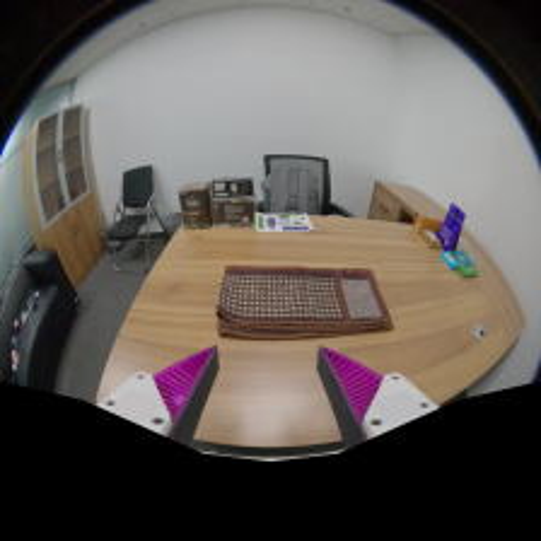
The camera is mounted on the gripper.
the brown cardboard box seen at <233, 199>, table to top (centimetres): 15
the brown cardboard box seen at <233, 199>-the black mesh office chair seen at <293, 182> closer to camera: brown cardboard box
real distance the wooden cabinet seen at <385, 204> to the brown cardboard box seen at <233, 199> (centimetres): 115
